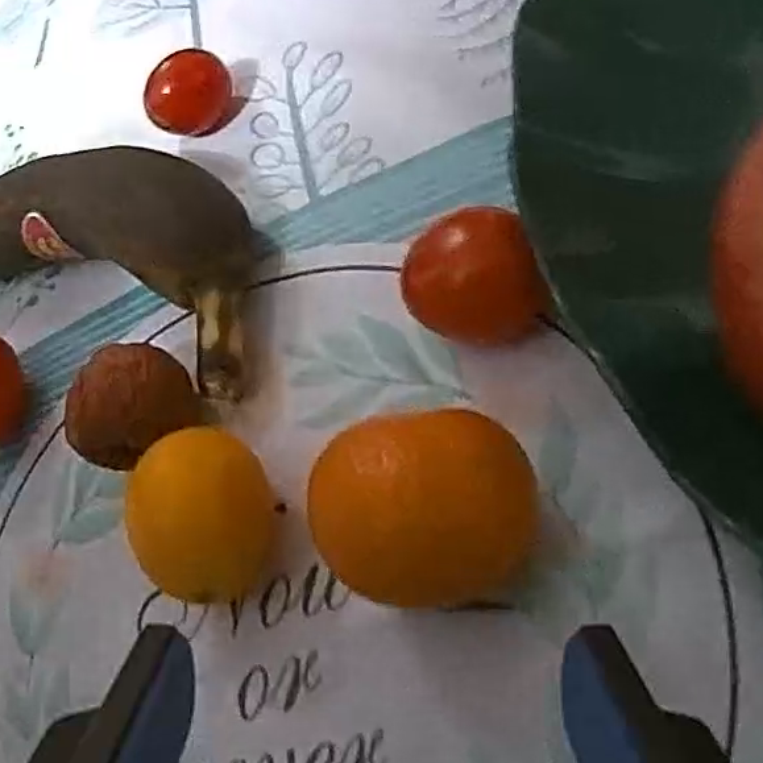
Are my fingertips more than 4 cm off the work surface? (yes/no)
No
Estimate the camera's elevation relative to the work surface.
14.8 cm
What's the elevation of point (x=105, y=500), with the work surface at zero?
0.0 cm
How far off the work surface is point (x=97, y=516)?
0.0 cm
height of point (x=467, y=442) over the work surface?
3.1 cm
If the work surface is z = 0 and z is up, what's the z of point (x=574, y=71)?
2.2 cm
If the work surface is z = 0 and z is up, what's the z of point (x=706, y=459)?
2.5 cm
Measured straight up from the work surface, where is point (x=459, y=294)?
1.9 cm
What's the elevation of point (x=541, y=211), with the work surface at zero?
2.7 cm
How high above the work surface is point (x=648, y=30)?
1.5 cm
